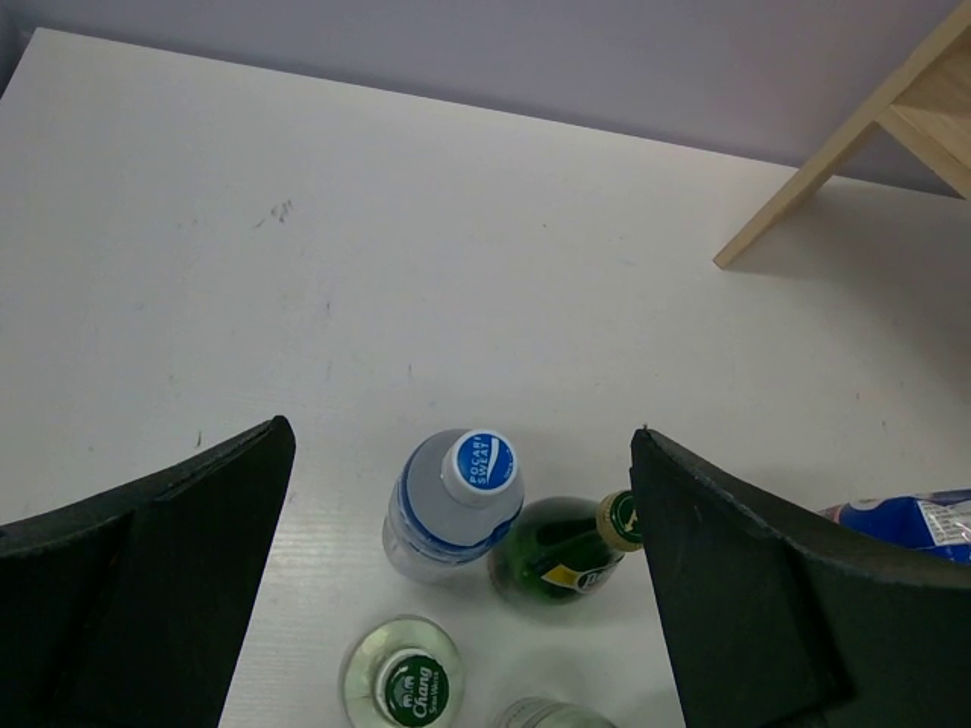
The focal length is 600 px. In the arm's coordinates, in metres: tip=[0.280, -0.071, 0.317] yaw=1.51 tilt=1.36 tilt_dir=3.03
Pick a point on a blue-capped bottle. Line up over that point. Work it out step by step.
Blue-capped bottle: at (457, 499)
Going straight down, the gripper lands at: (372, 587)
Error right in the picture ≈ 0.021 m
Error up in the picture ≈ 0.014 m
Picture right, in the arm's axes = (cos(yaw), sin(yaw)) = (cos(1.51), sin(1.51)) = (0.061, 0.998)
Picture up, in the arm's axes = (-sin(yaw), cos(yaw)) = (-0.998, 0.061)
Move = error right · picture right + error up · picture up = 0.021 · (0.061, 0.998) + 0.014 · (-0.998, 0.061) = (-0.013, 0.022) m
Target = tip + move = (0.280, -0.071) + (-0.013, 0.022) = (0.267, -0.049) m
Distance to move = √((-0.013)² + 0.022²) = 0.026 m
Lined up to begin with (within 0.02 m)? 0.026 ≥ 0.02, so no
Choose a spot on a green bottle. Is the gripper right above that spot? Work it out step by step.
Green bottle: at (565, 545)
Going straight down, the gripper lands at: (372, 587)
Error right in the picture ≈ 0.094 m
Error up in the picture ≈ 0.011 m
Picture right, in the arm's axes = (cos(yaw), sin(yaw)) = (cos(1.51), sin(1.51)) = (0.061, 0.998)
Picture up, in the arm's axes = (-sin(yaw), cos(yaw)) = (-0.998, 0.061)
Move = error right · picture right + error up · picture up = 0.094 · (0.061, 0.998) + 0.011 · (-0.998, 0.061) = (-0.005, 0.094) m
Target = tip + move = (0.280, -0.071) + (-0.005, 0.094) = (0.275, 0.023) m
Distance to move = √((-0.005)² + 0.094²) = 0.094 m
Lined up (within 0.02 m)? 0.094 ≥ 0.02, so no
